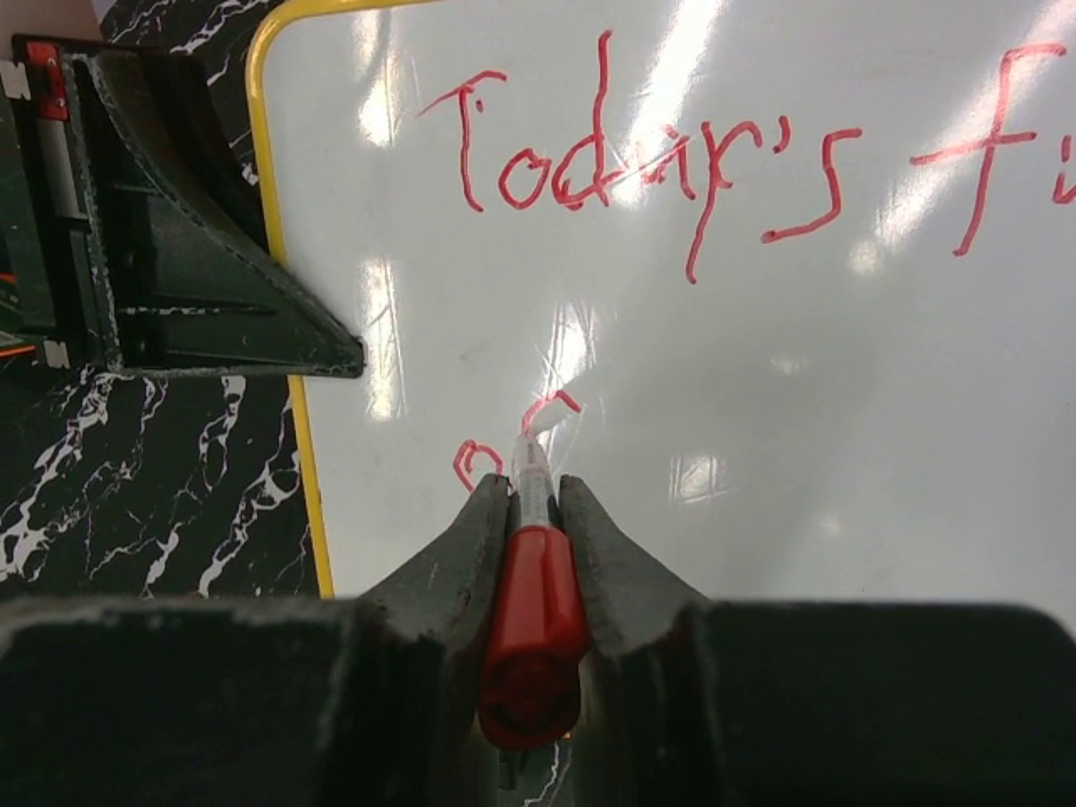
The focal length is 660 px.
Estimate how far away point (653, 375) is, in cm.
22.8
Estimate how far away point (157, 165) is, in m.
0.206
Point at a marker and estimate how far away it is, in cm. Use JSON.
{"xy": [528, 693], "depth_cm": 7.9}
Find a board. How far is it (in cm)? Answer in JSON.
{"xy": [764, 234], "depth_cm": 21.0}
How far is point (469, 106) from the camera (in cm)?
22.1
